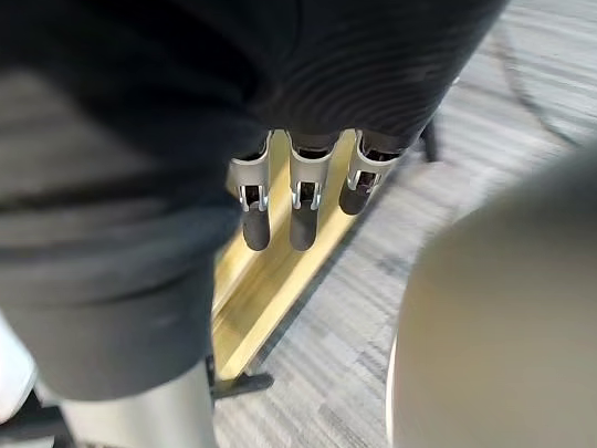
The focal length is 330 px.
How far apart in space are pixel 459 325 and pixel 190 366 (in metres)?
0.092

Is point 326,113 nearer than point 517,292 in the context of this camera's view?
Yes

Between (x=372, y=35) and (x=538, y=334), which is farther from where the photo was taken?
(x=538, y=334)

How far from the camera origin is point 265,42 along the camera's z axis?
0.181 feet

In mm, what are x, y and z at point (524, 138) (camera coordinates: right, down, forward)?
(372, -139, 580)

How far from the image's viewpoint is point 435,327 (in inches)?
4.58

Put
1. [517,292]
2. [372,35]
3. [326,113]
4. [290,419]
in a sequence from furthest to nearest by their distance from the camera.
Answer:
[290,419] → [517,292] → [326,113] → [372,35]

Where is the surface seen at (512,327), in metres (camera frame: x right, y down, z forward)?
(0.068, 0.033, 0.106)

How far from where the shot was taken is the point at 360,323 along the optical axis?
0.591 metres

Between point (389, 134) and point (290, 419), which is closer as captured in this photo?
point (389, 134)

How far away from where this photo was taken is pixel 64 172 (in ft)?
0.137

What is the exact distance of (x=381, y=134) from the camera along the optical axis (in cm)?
12.1

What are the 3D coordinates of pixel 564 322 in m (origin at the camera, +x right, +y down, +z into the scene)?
(0.080, 0.030, 0.101)

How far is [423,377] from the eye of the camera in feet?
0.367

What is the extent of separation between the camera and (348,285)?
622 mm

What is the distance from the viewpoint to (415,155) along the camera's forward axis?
0.648m

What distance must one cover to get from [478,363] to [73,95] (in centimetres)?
12.3

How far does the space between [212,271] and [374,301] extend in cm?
56.7

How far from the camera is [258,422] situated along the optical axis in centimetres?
60.9

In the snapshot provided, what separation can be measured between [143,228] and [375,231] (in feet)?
2.002

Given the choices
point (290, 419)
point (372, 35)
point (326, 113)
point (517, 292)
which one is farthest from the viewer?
point (290, 419)

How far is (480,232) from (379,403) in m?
0.511
